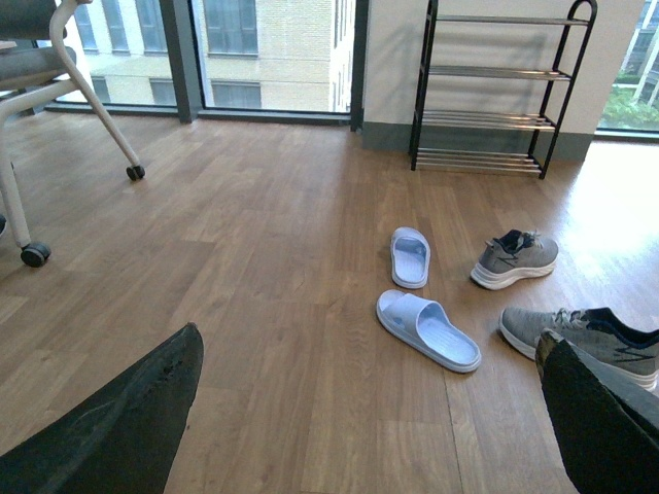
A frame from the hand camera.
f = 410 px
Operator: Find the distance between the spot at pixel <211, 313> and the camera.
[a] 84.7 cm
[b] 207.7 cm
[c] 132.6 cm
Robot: [a]
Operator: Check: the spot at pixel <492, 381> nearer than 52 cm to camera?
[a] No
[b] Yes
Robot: [a]
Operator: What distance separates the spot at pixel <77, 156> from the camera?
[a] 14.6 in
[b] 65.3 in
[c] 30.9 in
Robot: [b]
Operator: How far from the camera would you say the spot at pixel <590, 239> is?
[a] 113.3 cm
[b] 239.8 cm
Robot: [a]
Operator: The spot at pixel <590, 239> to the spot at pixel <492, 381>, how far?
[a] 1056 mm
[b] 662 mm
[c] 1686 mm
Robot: [b]
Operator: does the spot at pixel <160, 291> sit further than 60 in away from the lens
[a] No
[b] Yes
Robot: [a]
